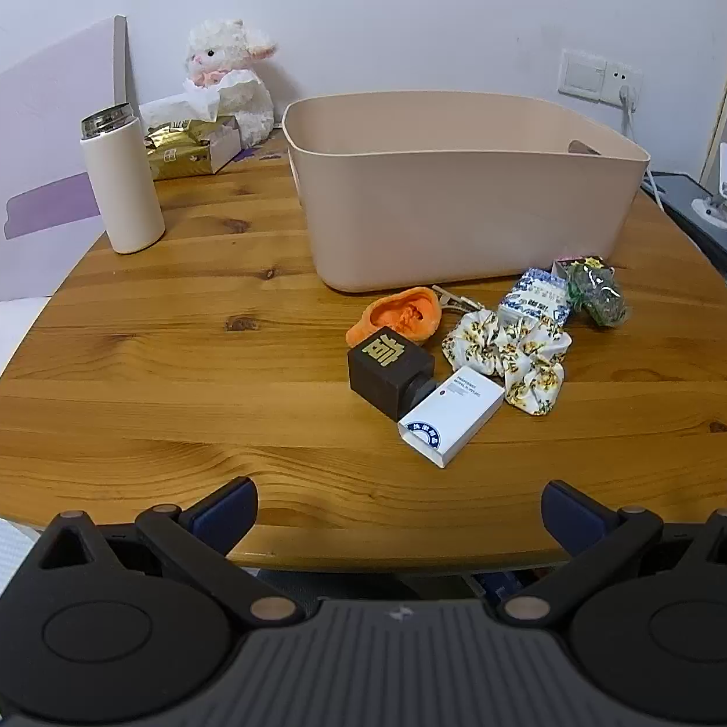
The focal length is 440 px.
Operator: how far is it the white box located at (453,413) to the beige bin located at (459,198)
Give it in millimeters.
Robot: 140 millimeters
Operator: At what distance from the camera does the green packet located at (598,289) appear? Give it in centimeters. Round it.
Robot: 29 centimeters
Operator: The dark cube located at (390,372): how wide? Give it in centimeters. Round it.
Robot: 5 centimeters
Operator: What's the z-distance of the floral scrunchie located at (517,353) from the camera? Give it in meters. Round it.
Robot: 0.25 meters
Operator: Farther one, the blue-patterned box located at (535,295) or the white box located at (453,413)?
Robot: the blue-patterned box
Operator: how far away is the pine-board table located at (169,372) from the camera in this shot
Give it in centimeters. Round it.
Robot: 27 centimeters
